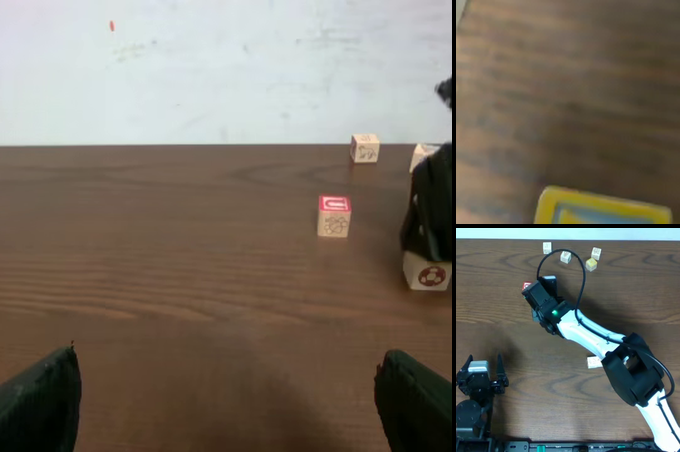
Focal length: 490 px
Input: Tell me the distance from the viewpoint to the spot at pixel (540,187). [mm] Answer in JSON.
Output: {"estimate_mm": 140}
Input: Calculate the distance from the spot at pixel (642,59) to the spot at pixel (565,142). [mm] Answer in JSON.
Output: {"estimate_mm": 34}
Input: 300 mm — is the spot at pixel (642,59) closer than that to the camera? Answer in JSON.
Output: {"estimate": true}
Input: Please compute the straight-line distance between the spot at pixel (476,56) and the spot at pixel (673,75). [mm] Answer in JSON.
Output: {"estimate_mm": 61}
